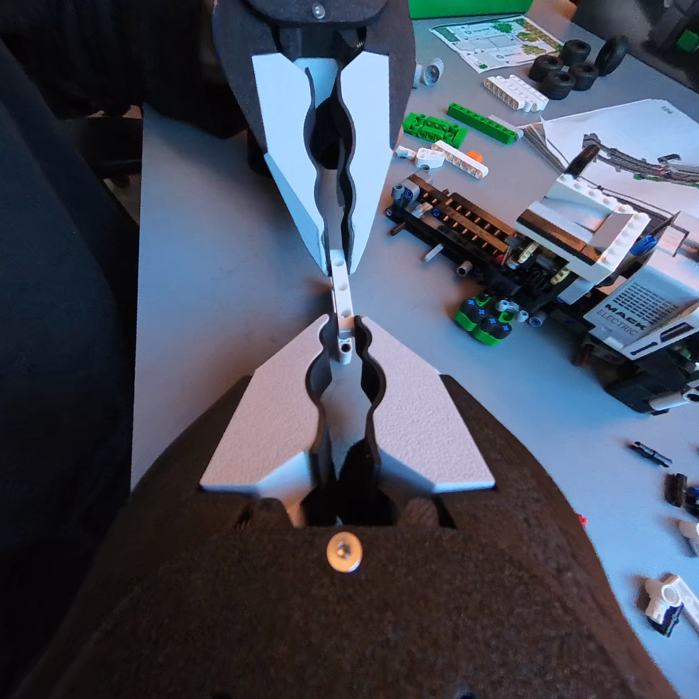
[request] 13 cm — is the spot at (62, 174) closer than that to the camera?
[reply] no
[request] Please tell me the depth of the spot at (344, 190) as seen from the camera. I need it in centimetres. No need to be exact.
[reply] around 16 cm
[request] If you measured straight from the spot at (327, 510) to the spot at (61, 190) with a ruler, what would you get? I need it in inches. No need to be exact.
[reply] around 10 in
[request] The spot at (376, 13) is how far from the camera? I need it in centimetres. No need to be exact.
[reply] around 13 cm
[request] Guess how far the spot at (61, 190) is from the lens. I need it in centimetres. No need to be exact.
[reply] around 19 cm
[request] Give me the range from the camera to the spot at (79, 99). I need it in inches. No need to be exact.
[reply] around 11 in
